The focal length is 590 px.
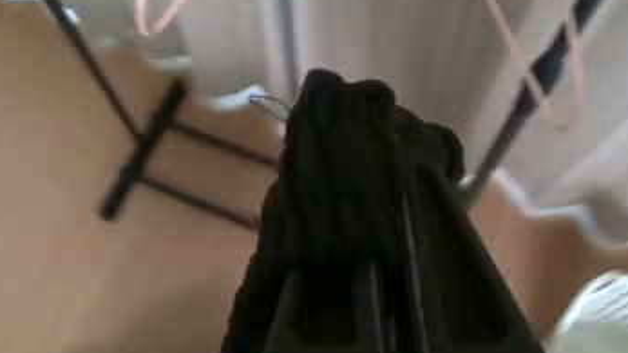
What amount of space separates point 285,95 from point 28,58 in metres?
0.785

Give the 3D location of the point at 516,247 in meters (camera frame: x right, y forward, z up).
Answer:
(0.485, 1.382, -0.169)

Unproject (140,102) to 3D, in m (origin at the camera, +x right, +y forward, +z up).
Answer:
(-0.454, 1.567, 0.194)

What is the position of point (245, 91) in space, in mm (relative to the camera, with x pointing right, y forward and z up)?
(-173, 1518, 216)

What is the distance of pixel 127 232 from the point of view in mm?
1428

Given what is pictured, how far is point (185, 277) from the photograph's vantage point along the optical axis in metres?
1.383

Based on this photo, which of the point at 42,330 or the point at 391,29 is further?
the point at 42,330

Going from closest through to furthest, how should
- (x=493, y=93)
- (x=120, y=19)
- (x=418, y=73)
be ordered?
(x=493, y=93)
(x=418, y=73)
(x=120, y=19)

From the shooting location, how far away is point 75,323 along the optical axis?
134.7 cm

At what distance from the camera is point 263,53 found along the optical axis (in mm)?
1189

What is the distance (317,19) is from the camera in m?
1.045

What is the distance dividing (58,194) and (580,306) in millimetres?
1200

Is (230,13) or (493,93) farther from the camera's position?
(230,13)

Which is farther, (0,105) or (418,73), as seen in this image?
(0,105)

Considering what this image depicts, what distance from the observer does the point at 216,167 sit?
4.881 ft

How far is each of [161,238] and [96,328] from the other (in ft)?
0.815

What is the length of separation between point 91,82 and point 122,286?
57.4 centimetres

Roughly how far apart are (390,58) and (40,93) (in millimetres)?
967

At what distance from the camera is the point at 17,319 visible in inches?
53.30

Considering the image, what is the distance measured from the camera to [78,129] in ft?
5.056

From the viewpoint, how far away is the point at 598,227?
4.478 feet

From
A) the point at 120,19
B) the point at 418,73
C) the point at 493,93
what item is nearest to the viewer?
the point at 493,93

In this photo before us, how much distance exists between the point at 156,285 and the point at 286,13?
0.707 metres
